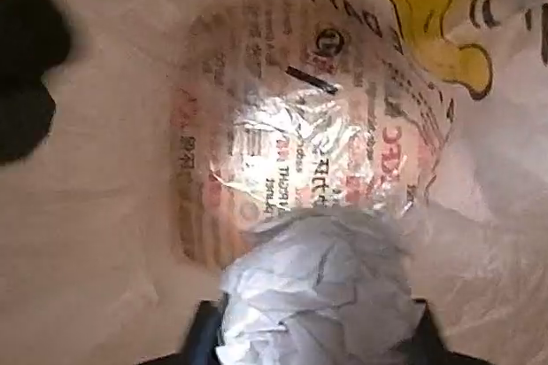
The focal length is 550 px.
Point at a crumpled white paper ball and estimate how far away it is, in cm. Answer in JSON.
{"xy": [317, 324], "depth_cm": 9.5}
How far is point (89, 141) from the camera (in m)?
0.291
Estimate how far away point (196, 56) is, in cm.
36.6
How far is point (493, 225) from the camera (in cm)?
18.8
